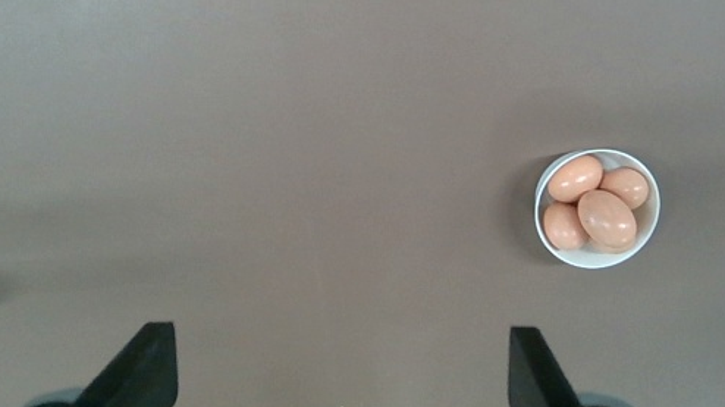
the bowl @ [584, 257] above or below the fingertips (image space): above
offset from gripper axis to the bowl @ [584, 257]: right by 20.6 cm, down by 10.5 cm
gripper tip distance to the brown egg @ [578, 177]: 41.9 cm
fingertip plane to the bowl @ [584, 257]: 36.8 cm
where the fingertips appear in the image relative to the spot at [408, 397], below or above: above
